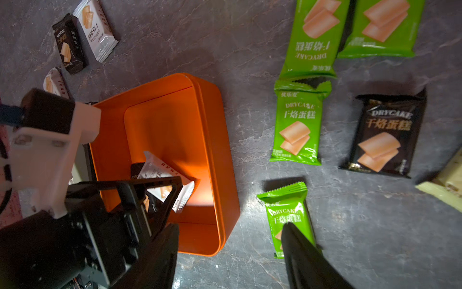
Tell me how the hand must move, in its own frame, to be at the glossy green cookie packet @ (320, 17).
Right by 83 mm; up by 116 mm; forward by 118 mm.
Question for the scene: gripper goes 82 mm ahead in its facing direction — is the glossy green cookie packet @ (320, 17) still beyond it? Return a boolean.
True
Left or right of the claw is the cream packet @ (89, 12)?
Left.
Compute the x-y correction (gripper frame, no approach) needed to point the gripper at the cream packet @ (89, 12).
Left by 228 mm; up by 145 mm.
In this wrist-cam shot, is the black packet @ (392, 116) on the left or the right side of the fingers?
Right.
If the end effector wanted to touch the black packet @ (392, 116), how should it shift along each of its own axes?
Right by 137 mm; up by 44 mm; forward by 69 mm.
